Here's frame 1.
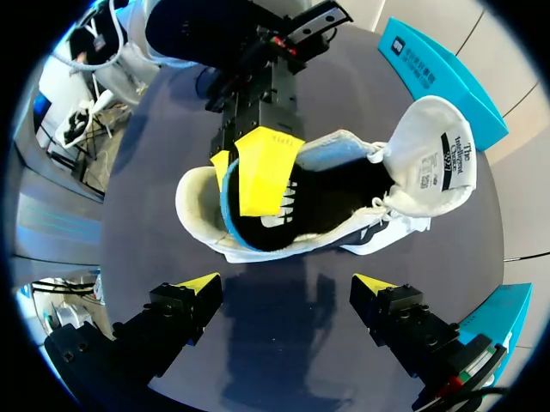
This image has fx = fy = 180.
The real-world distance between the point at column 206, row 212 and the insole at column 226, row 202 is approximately 0.030 m.
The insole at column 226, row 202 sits 0.082 m from the camera.
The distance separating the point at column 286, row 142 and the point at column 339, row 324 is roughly 0.212 m.
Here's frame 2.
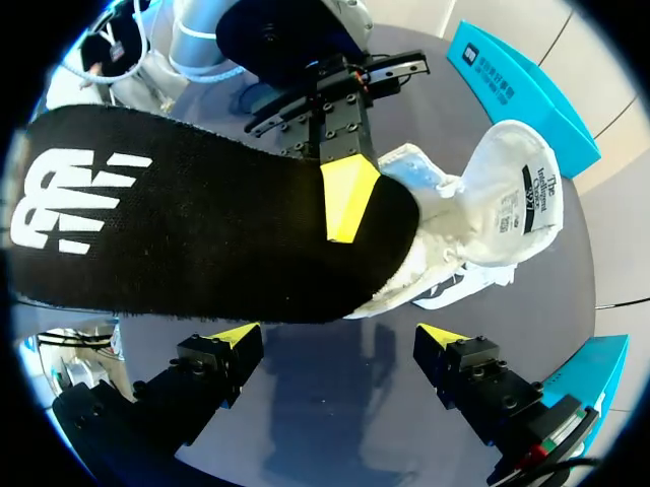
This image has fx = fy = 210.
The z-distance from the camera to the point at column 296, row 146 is 0.107 m.
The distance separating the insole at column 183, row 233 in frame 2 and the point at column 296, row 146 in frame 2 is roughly 0.082 m.
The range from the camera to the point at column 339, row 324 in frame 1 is 0.184 m.
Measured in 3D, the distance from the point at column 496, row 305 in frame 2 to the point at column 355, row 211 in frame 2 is 0.236 m.
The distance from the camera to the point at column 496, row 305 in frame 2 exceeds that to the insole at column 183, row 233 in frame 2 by 0.159 m.
